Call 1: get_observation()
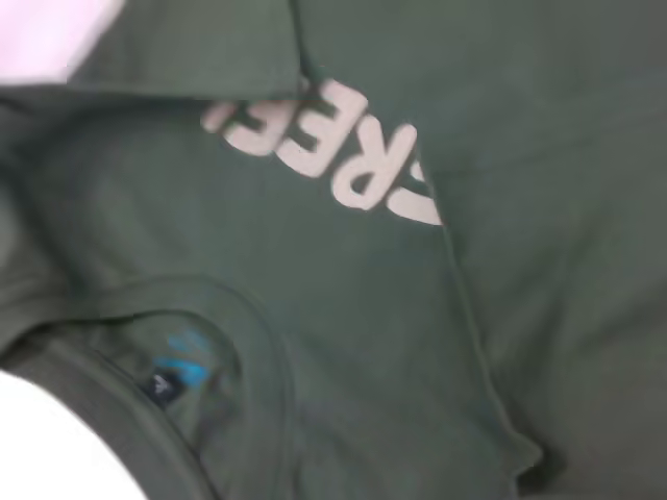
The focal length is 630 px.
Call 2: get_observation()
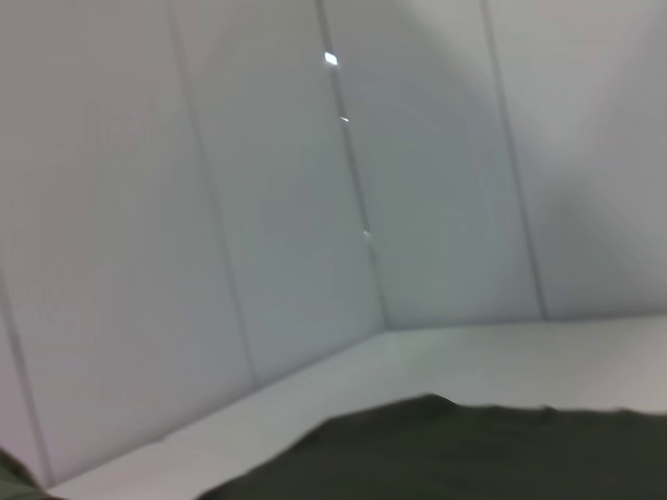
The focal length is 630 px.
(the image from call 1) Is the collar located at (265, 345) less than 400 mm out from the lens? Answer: Yes
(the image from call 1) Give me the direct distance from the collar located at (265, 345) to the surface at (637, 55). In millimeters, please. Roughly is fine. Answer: Around 214 mm
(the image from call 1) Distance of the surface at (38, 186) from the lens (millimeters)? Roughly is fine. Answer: Around 417 mm
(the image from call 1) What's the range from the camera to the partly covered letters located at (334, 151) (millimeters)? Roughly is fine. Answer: Around 331 mm
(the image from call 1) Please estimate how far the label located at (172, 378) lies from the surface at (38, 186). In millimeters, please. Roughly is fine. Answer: Around 187 mm
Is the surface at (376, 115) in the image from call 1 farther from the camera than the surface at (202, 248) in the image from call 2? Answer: No
